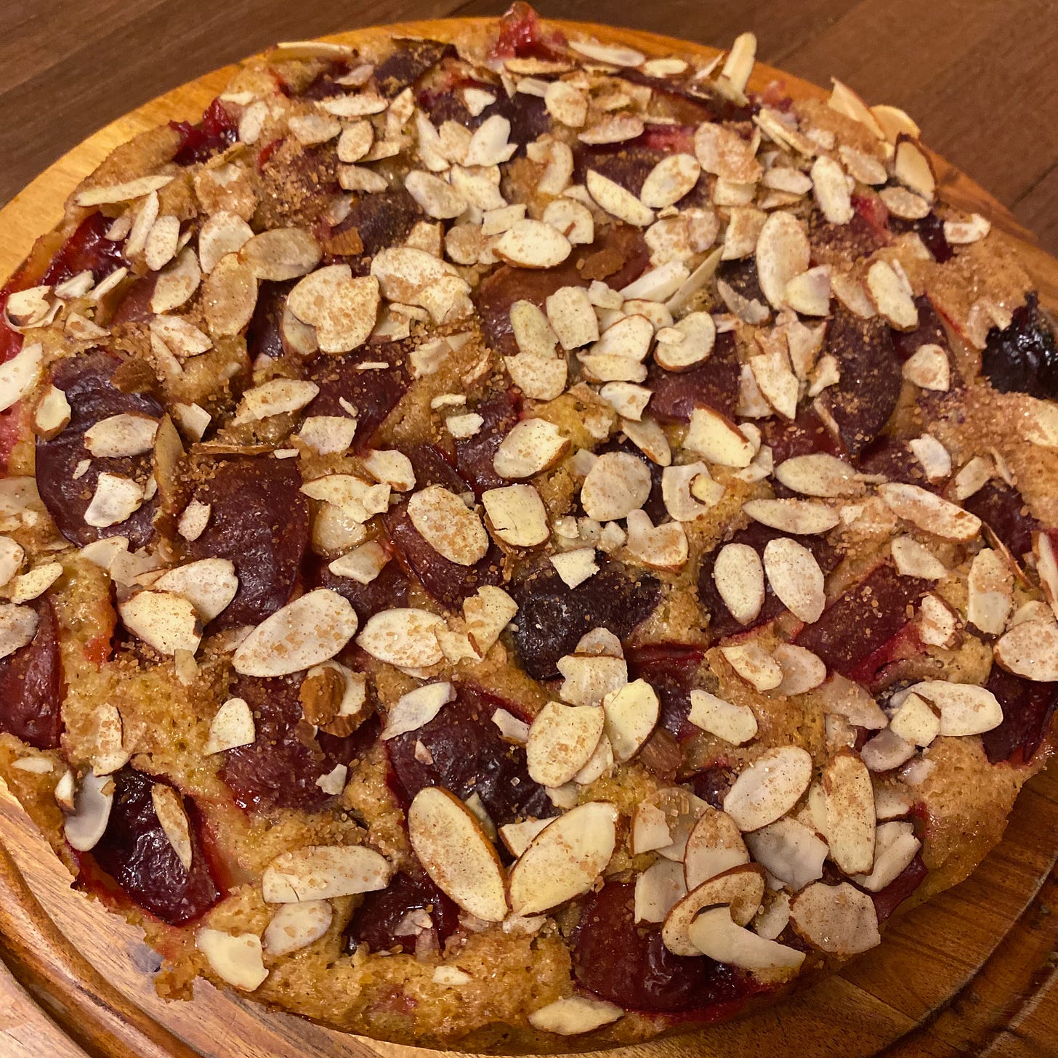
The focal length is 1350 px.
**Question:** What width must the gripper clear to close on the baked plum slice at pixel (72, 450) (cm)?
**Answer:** 2.1 cm

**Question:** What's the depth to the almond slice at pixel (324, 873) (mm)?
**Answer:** 234 mm

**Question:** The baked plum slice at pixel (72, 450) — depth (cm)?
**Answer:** 25.6 cm

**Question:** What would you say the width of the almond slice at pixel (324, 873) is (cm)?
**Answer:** 0.9 cm

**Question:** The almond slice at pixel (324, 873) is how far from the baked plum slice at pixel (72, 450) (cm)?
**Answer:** 9.3 cm

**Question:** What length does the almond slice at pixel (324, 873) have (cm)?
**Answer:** 2.2 cm

